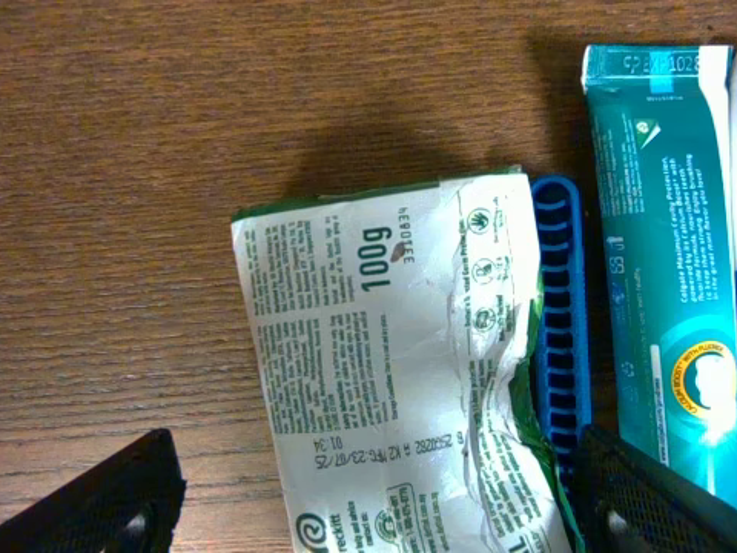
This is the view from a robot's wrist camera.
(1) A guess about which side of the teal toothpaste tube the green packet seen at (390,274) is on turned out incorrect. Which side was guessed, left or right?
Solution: Right.
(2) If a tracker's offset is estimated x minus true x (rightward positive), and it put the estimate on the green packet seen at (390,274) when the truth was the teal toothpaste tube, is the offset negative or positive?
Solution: Negative.
